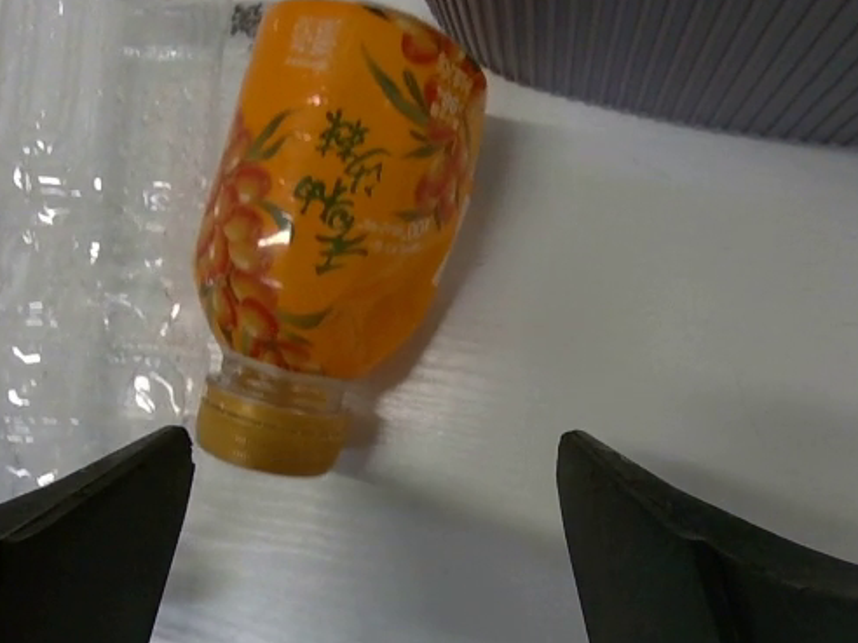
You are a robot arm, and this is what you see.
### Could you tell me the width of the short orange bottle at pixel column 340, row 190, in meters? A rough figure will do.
0.06 meters

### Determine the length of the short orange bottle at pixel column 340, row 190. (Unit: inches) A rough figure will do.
5 inches

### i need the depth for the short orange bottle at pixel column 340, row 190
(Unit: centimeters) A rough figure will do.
16 centimeters

